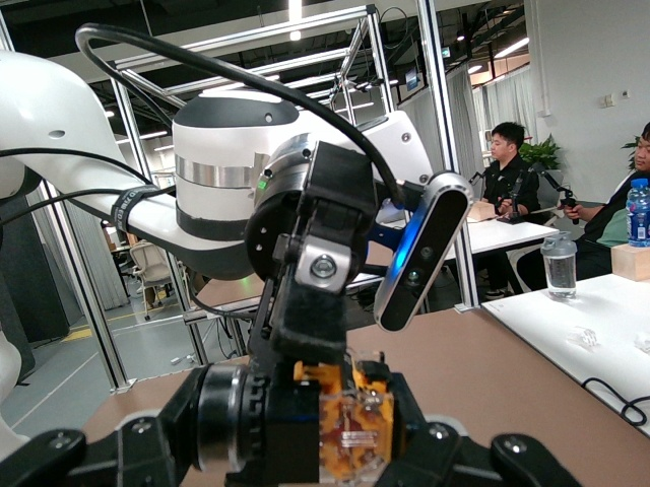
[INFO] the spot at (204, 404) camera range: 4.9 in
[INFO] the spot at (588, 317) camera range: 41.6 in
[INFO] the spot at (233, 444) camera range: 4.8 in
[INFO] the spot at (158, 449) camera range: 4.0 in
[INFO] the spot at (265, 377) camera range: 5.2 in
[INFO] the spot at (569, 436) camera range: 26.8 in
